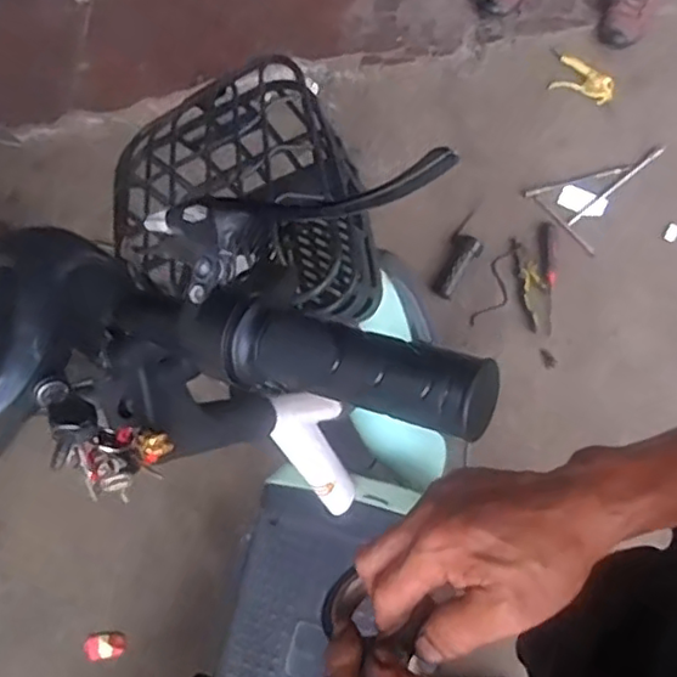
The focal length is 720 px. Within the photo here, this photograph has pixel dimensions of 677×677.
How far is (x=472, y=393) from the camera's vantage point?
0.948 feet

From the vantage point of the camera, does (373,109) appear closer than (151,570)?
No

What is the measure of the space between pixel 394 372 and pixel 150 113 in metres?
1.362

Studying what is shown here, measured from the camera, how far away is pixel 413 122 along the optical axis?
148.6 cm

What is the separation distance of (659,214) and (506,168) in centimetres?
31.6

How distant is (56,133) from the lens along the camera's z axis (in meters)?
1.516

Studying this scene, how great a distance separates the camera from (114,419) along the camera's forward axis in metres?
0.567

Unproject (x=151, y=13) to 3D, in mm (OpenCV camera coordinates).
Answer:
(-404, -700, 1600)

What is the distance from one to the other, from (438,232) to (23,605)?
3.392ft

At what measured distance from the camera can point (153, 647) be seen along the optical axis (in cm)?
129.9

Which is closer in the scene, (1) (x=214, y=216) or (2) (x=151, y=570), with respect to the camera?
(1) (x=214, y=216)

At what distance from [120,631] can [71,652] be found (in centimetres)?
8.9

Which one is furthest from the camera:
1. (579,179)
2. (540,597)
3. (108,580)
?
(579,179)

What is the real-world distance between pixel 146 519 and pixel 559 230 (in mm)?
977

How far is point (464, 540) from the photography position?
34.3 centimetres

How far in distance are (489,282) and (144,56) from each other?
0.875 metres

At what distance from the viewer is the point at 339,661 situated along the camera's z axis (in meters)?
0.354

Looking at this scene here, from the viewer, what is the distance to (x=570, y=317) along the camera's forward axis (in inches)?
54.43

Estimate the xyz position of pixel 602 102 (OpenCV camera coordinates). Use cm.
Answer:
(53.4, -47.6, 147.7)

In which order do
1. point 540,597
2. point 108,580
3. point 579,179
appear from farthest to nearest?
point 579,179
point 108,580
point 540,597

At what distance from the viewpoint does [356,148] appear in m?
1.505

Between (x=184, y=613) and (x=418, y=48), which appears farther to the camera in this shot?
(x=418, y=48)

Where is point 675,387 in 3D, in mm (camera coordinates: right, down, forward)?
(623, 90, 1328)
